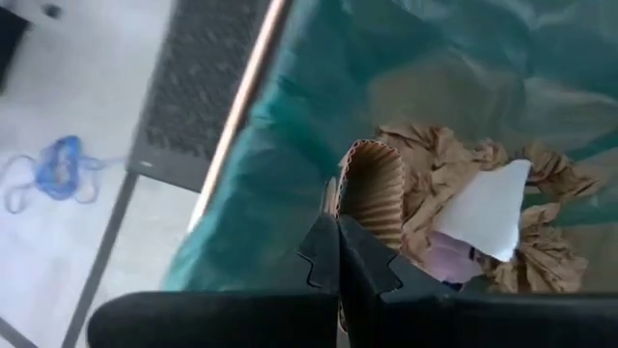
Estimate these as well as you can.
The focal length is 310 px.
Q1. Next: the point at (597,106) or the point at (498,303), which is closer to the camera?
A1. The point at (498,303).

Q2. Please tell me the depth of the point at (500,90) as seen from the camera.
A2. 15.0 centimeters.

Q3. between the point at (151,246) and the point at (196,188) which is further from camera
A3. The point at (151,246).

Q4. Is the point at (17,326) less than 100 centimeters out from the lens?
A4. Nope.

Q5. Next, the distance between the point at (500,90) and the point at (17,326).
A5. 213.3 centimeters.

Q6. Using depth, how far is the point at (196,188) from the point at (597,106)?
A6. 59.6 centimeters.

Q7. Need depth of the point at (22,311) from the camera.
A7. 148.1 centimeters.

